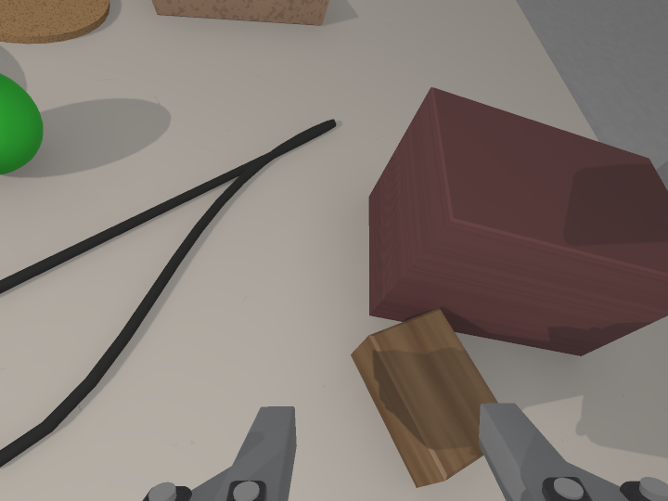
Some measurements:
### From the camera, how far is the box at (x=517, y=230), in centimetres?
14.0 centimetres

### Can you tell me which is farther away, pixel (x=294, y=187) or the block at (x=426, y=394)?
pixel (x=294, y=187)

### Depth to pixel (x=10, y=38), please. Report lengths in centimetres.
21.2 centimetres

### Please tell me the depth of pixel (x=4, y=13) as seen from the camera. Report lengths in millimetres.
218 millimetres

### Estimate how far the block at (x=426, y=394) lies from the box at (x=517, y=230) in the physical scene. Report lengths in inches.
2.5 inches

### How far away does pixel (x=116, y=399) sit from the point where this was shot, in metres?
0.141 metres

